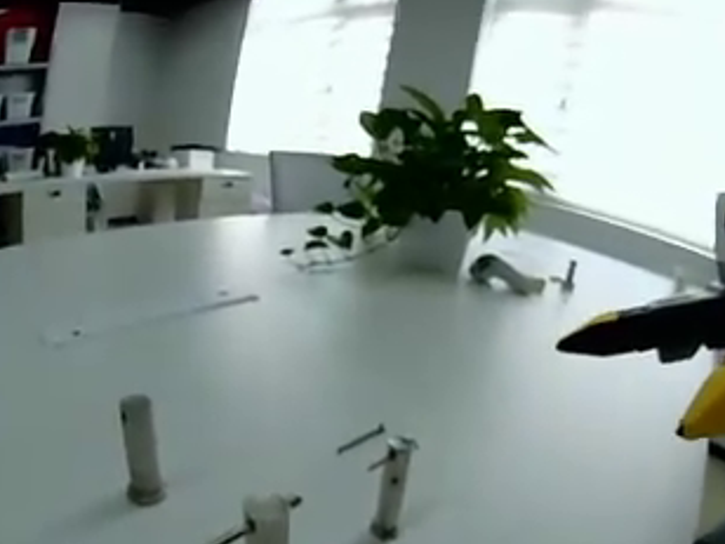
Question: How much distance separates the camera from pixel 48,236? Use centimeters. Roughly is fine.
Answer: about 245 centimeters

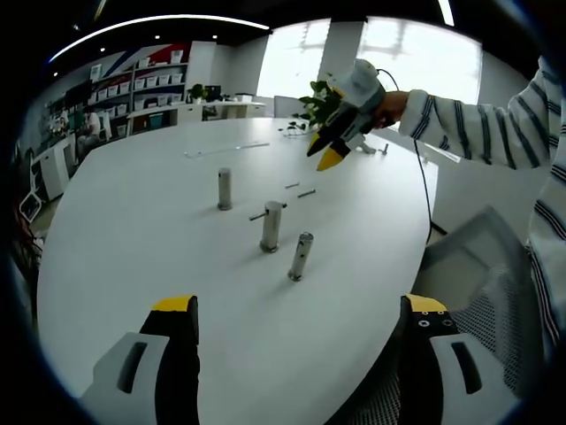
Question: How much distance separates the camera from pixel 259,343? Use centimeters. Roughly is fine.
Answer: about 14 centimeters

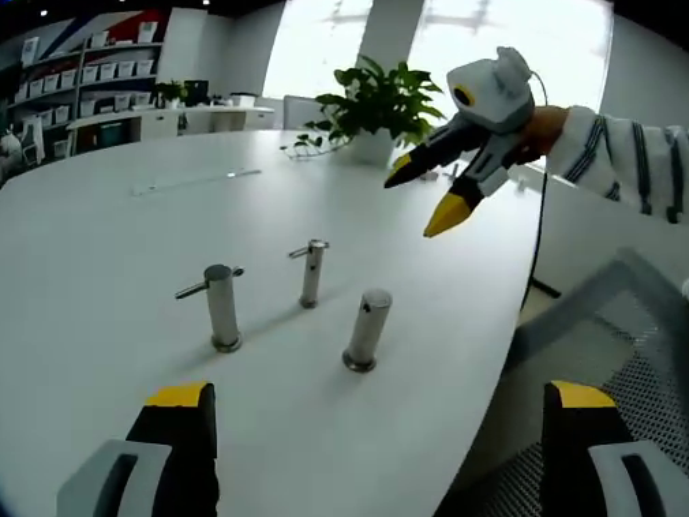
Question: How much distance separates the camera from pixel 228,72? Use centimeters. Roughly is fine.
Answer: about 425 centimeters

